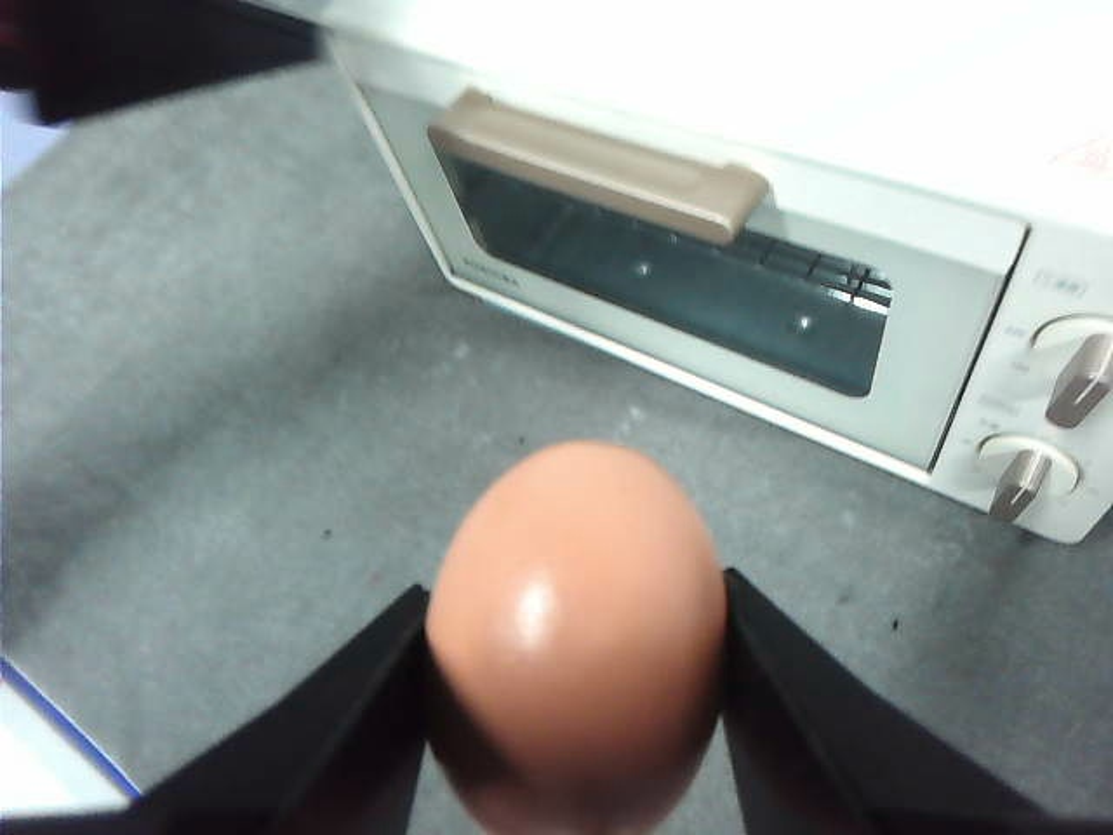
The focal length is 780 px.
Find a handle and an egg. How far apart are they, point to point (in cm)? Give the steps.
Handle: pixel (693, 199), depth ≈ 26.7 cm
Egg: pixel (578, 616), depth ≈ 9.6 cm
Difference across the image ≈ 10.6 cm
Depth difference = 26.7 − 9.6 = 17.1 cm
Distance = √(difference across the image² + depth difference²) = √(10.6² + 17.1²) = 20.1 cm
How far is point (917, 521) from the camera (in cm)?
38.8
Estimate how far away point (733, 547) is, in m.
0.400
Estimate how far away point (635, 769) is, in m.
0.096
